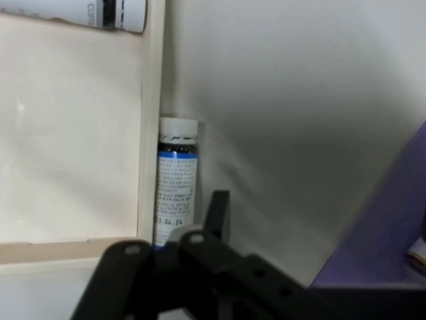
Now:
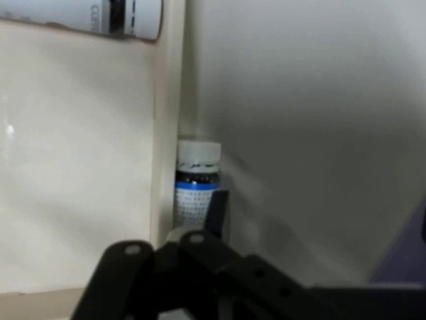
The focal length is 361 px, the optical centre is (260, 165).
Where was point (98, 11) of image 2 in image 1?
[93, 8]
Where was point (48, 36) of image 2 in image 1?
[53, 29]
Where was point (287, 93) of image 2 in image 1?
[257, 79]
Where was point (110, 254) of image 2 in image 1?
on the gripper
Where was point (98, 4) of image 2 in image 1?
[93, 3]
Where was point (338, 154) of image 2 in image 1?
[304, 134]
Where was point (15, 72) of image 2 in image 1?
[26, 59]
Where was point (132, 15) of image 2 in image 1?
[121, 12]
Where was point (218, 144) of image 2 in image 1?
[195, 121]
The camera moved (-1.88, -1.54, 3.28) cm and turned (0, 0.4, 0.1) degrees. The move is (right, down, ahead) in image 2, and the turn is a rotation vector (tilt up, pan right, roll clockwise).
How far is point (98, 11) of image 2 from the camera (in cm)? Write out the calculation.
Match in image 1: (93, 8)
Lens distortion: small
With the camera's turn undone = (93, 8) rotated by (0, -0.4, -0.1) degrees = (90, 8)
Parallax in x = 90 - 98 = -8 px, too small to triangulate
Depth by eye ≈ 14.2 cm
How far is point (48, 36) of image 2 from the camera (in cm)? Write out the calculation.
Match in image 1: (53, 29)
Lens distortion: small
With the camera's turn undone = (53, 29) rotated by (0, -0.4, -0.1) degrees = (49, 29)
Parallax in y = 29 - 36 = -7 px, too small to triangulate
Depth by eye ≈ 15.4 cm
